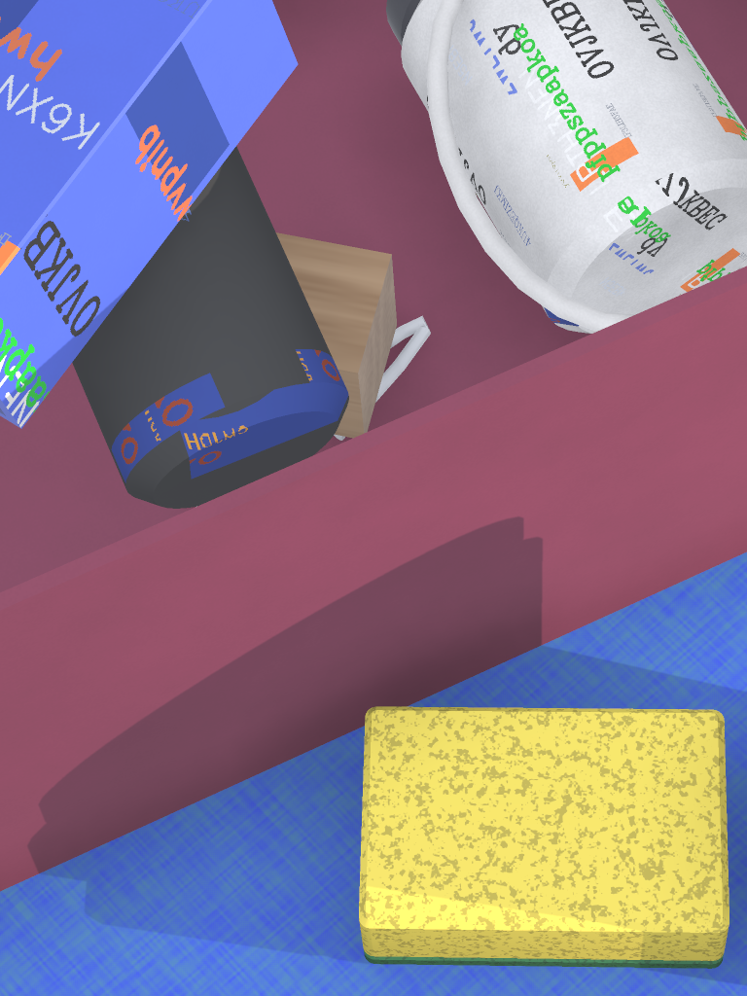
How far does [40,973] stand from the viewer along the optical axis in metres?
0.874

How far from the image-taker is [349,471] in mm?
760

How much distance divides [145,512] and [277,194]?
12.3cm

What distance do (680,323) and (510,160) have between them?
15.2cm

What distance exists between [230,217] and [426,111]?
6.46 inches

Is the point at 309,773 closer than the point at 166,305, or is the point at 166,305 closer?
the point at 166,305

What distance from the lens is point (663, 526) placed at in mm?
880

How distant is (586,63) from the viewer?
903mm

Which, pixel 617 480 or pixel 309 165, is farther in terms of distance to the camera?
pixel 309 165

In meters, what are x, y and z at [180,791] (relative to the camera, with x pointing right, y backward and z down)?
(-0.057, -0.883, 0.086)

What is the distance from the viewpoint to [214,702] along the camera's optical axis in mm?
842

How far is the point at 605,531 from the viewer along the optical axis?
2.834 ft

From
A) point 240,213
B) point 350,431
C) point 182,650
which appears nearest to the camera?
point 182,650

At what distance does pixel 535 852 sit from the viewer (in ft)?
2.779

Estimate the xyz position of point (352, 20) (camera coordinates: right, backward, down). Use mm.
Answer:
(-7, -1019, -162)

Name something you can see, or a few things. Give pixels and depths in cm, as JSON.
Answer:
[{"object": "sponge", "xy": [544, 837], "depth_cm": 84.9}]

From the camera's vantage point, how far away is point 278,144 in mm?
998

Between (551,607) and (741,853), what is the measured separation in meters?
0.091
